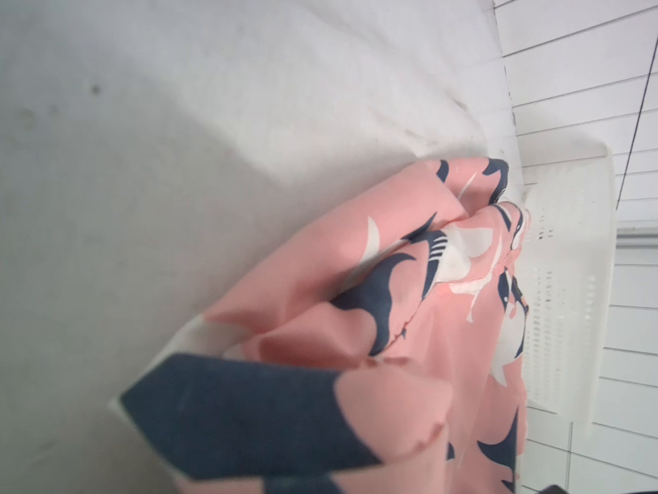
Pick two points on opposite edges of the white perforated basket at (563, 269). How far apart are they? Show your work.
Physical size ~ 35.4 cm
Opposite edges: (548, 409), (575, 161)
Size in the image = sqrt((575 - 548)**2 + (409 - 161)**2) = 249 px
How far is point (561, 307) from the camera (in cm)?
41.1
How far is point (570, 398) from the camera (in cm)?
47.0
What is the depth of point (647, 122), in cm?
40.3
